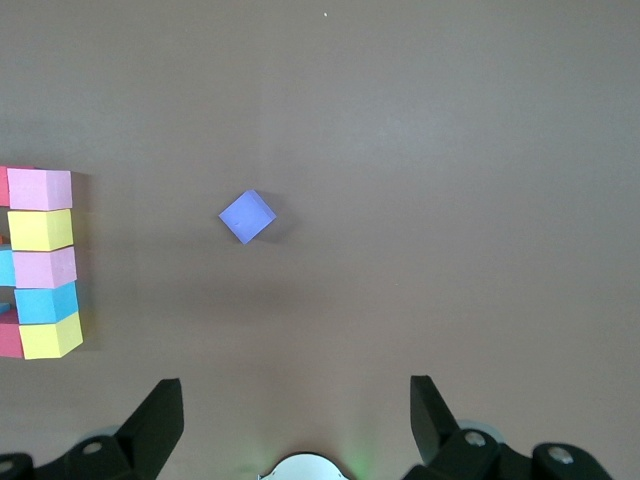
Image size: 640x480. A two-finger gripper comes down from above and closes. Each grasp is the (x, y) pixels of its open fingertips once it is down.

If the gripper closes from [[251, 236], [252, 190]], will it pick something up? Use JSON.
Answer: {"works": false, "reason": "finger_hits_object"}

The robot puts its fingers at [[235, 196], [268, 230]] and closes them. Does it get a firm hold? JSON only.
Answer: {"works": true}

